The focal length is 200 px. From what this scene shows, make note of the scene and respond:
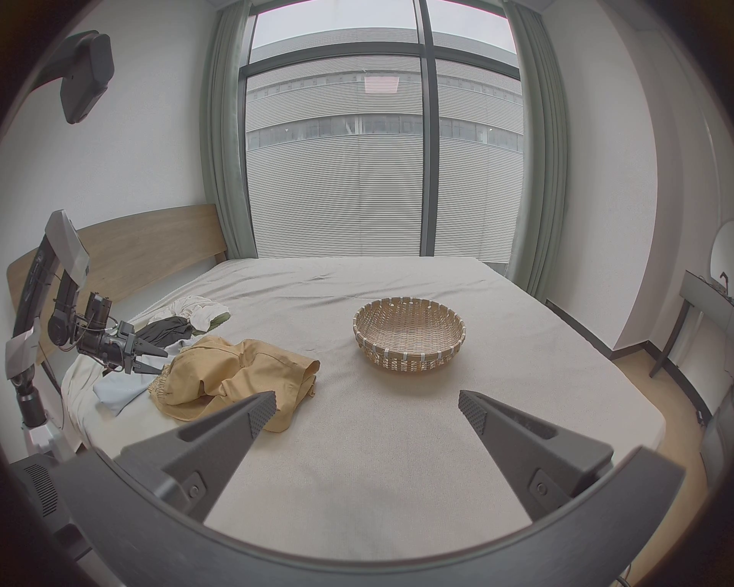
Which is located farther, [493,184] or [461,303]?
[493,184]

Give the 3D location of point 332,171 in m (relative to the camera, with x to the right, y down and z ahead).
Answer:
(-0.252, -0.896, 1.292)

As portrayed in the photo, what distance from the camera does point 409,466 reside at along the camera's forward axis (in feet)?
0.778

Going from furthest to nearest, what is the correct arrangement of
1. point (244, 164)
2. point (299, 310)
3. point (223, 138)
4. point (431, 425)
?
1. point (244, 164)
2. point (223, 138)
3. point (299, 310)
4. point (431, 425)

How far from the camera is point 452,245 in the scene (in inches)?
54.07

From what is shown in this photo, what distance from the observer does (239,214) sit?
1268mm

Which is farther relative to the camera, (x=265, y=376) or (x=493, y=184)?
(x=493, y=184)

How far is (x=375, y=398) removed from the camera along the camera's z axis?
0.360 m

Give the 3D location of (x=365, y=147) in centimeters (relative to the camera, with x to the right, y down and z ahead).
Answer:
(-1.0, -104.6, 122.0)

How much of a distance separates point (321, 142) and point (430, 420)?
1.661m

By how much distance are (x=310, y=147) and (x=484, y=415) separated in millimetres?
1675

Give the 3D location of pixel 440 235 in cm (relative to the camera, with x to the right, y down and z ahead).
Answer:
(53.7, -42.4, 135.2)

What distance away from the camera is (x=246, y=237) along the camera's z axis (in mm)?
1369

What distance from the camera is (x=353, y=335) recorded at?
556 millimetres

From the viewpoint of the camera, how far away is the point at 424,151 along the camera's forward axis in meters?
1.183

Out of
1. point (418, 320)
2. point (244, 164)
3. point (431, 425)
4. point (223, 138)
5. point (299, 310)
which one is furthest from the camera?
point (244, 164)

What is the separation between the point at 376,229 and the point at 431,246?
42.9 centimetres

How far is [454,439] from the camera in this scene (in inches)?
10.49

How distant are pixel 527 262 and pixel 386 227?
111.6cm

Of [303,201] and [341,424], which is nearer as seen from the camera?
[341,424]

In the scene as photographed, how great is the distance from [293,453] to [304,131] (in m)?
1.752

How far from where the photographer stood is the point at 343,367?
17.45 inches

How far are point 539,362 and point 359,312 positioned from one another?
0.503 meters
